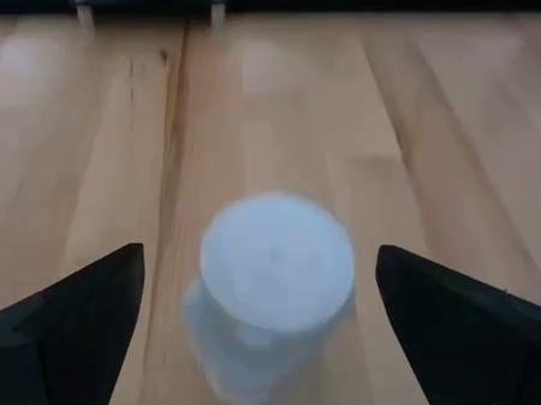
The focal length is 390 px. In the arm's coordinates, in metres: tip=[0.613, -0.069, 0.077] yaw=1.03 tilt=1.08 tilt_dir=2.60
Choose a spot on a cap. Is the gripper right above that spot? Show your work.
Cap: pixel (277, 264)
Where the gripper would land: (269, 266)
Error right in the image ≈ 0.001 m
Error up in the image ≈ -0.008 m
Image right, in the arm's axes = (cos(yaw), sin(yaw)) = (cos(1.03), sin(1.03)) = (0.515, 0.857)
Image up, in the arm's axes = (-sin(yaw), cos(yaw)) = (-0.857, 0.515)
Move = error right × image right + error up × image up = 0.001 × (0.515, 0.857) + (-0.008) × (-0.857, 0.515) = (0.007, -0.003) m
Target = tip + move = (0.613, -0.069) + (0.007, -0.003) = (0.620, -0.072) m
Length of the move = √(0.007² + (-0.003)²) = 0.008 m
Lined up (within 0.02 m)? 0.008 < 0.02, so yes
